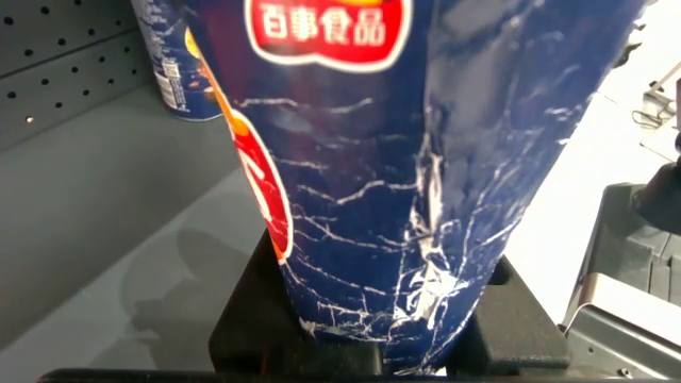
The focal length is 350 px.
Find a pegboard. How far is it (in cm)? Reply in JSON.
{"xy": [62, 86], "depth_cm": 30.0}
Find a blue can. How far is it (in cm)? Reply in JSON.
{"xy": [187, 94], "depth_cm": 31.5}
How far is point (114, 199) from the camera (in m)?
0.277
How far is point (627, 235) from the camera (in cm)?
41.4
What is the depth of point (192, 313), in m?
0.236
